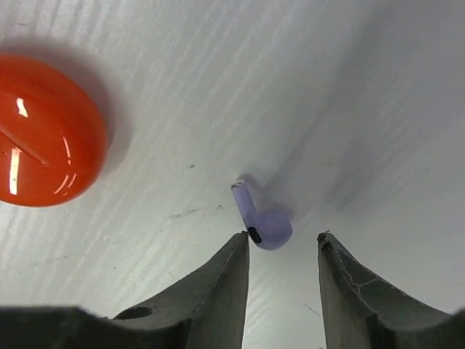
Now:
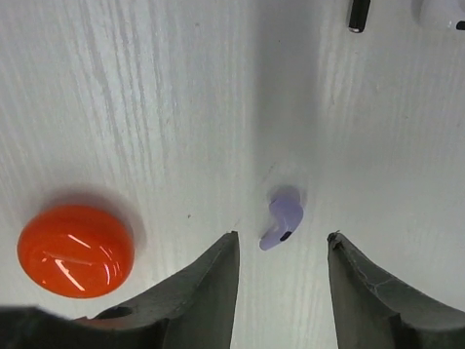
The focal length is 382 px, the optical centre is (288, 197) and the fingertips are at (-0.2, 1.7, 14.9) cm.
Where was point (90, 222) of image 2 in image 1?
[61, 99]
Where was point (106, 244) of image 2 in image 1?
[72, 138]
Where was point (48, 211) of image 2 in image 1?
[7, 56]
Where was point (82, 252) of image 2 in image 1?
[35, 136]
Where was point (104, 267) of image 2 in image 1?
[57, 169]
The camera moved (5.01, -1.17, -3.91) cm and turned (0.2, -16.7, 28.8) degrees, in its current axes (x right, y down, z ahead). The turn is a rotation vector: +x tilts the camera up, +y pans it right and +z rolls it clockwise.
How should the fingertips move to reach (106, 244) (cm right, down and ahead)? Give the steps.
In image 1: (72, 138)
Lens distortion: small
Without the rotation = (72, 138) rotated by (-0.2, 16.7, -28.8) degrees = (196, 219)
Shift in x = 196 - 106 = 90 px
Pixels from centre = 196 - 288 = -92 px
Depth = (focal length * move right - pixels from centre * move ahead) / shift = (382 * 5.01 - (-92) * (-3.91)) / 90 = (1913.82 - 359.72) / 90 = 1554.1 / 90 = 17.3 cm
Right of the camera = (x - centre x) * depth / focal length = (106 - 288) * 17.3 / 382 = -8.2 cm
Down from the camera = (y - centre y) * depth / focal length = (244 - 197) * 17.3 / 382 = 2.1 cm
From the fingertips = (right, down, depth) - fingertips = (-8.2, 2.1, 17.3) - (-0.2, 1.7, 14.9) = (-8.0, 0.4, 2.4) cm
Between the fingers? no
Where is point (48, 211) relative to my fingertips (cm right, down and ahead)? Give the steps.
In image 1: (7, 56)
Lens distortion: small
Without the rotation = (7, 56) rotated by (-0.2, 16.7, -28.8) degrees = (123, 183)
Shift in x = 123 - 48 = 75 px
Pixels from centre = 123 - 288 = -165 px
Depth = (focal length * move right - pixels from centre * move ahead) / shift = (382 * 5.01 - (-165) * (-3.91)) / 75 = (1913.82 - 645.15) / 75 = 1268.67 / 75 = 16.9 cm
Right of the camera = (x - centre x) * depth / focal length = (48 - 288) * 16.9 / 382 = -10.6 cm
Down from the camera = (y - centre y) * depth / focal length = (211 - 197) * 16.9 / 382 = 0.6 cm
From the fingertips = (right, down, depth) - fingertips = (-10.6, 0.6, 16.9) - (-0.2, 1.7, 14.9) = (-10.4, -1.1, 2.0) cm
Between the fingers? no
